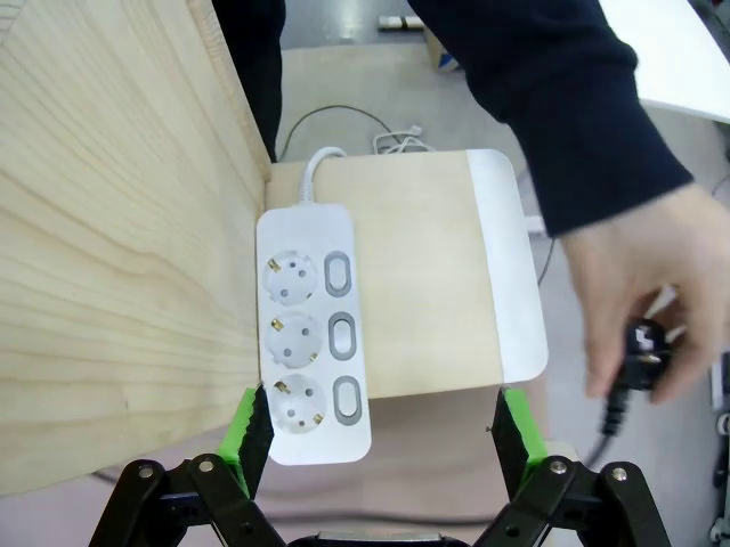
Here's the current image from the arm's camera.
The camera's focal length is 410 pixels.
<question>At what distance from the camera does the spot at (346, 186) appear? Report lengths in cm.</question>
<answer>33.1 centimeters</answer>
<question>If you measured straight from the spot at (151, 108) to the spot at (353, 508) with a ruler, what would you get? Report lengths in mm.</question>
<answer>334 millimeters</answer>
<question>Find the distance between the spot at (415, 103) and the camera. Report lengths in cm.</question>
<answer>145.2 centimeters</answer>
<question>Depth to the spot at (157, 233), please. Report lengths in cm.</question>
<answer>13.0 centimeters</answer>
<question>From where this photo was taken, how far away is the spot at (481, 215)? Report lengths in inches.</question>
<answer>12.9 inches</answer>
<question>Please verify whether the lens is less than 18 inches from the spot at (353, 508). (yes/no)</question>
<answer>Yes</answer>
